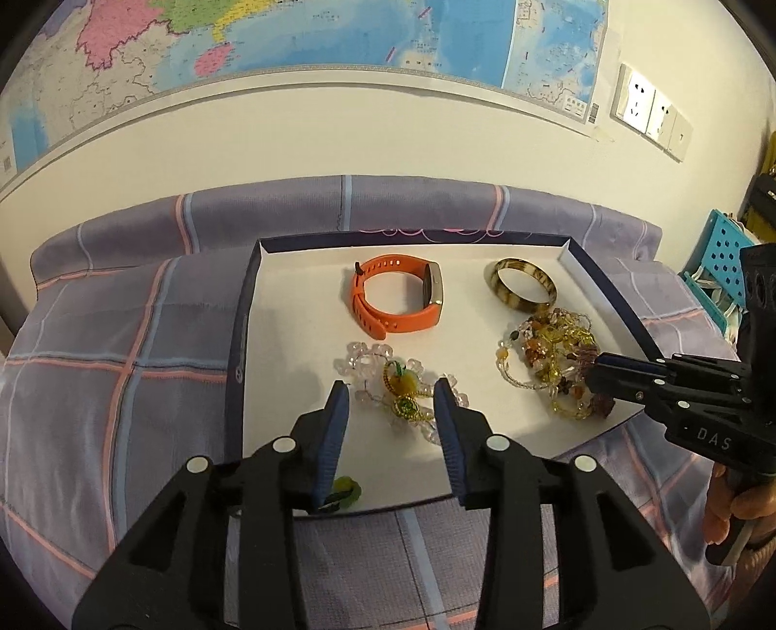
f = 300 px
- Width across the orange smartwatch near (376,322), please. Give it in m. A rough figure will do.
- 0.06 m.
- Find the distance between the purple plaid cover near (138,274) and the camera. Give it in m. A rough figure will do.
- 0.20 m.
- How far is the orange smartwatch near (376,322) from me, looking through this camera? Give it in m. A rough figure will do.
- 0.18 m.
